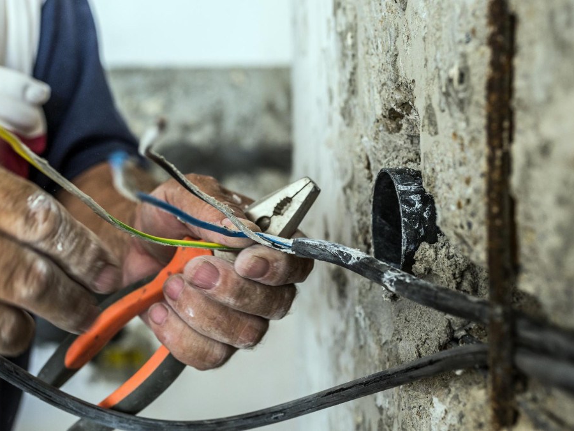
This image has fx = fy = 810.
**Width of the black electrical cable at (392, 278) please. I need it in inches.**
Around 0.4 inches across.

**Which object has the greater depth, the black plastic grommet at (401, 216) or the black electrical cable at (392, 278)?**
The black plastic grommet is further.

